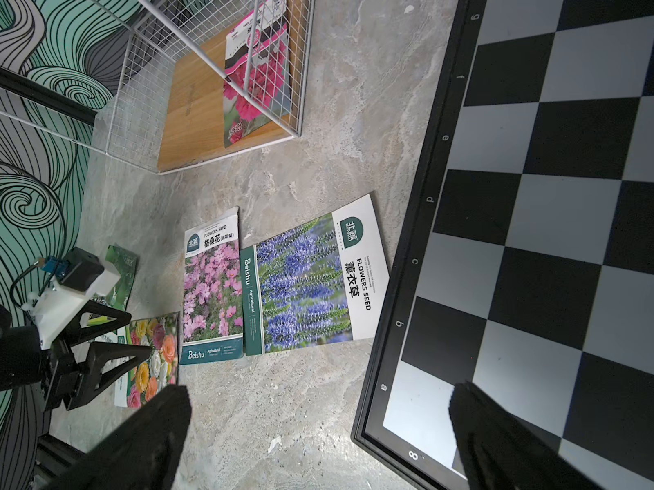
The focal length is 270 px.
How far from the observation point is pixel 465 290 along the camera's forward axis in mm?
168

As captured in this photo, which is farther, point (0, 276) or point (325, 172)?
point (0, 276)

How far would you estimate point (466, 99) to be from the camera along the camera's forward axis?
0.611ft

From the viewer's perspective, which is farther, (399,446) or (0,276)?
(0,276)

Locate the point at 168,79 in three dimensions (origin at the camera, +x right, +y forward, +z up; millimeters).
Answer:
(-306, 509, 297)

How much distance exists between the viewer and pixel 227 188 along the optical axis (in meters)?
0.361

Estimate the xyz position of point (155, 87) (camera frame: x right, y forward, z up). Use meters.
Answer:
(-0.350, 0.537, 0.297)

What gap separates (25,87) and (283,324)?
34.46 inches

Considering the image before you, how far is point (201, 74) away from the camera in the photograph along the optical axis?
0.421 metres

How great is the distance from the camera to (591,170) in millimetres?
148

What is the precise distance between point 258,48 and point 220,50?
3.62 inches

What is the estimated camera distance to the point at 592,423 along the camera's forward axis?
0.440 feet

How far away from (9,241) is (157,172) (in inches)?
17.57

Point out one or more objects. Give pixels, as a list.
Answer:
- seed bag (255,72)

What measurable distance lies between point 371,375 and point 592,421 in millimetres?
106

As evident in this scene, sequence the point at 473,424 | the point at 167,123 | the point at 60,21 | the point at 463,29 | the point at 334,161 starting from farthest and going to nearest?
the point at 60,21, the point at 167,123, the point at 334,161, the point at 463,29, the point at 473,424

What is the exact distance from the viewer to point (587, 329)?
0.139m

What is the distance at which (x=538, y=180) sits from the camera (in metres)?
0.159
